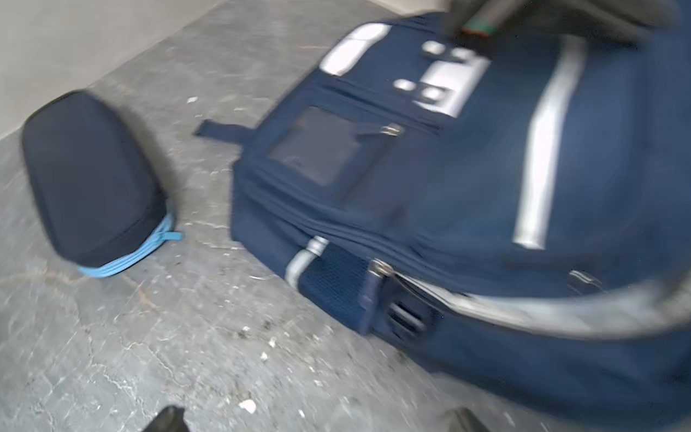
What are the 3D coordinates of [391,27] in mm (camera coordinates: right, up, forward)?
(53, 208, 437)

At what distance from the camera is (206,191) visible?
0.411 m

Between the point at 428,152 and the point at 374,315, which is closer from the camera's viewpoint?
the point at 374,315

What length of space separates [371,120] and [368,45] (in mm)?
116

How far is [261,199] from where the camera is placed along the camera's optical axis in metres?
0.346

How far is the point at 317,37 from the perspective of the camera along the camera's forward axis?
0.555 meters

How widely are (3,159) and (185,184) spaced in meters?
0.251

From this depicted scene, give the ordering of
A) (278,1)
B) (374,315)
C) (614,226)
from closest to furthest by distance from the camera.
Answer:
(614,226) < (374,315) < (278,1)

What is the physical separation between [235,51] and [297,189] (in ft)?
1.048

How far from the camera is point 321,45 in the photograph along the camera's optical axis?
54.4cm

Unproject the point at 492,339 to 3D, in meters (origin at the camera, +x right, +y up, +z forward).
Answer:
(0.093, -0.074, 0.242)

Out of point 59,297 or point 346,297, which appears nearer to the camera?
point 346,297

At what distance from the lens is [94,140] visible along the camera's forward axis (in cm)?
39.7

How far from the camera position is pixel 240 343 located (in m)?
0.328

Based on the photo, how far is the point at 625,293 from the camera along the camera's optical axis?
202 millimetres

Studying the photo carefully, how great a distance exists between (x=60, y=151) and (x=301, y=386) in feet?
1.163

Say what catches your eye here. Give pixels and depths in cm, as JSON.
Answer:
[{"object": "pencil case", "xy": [93, 181], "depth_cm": 36.8}]

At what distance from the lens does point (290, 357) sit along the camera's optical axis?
0.322 meters
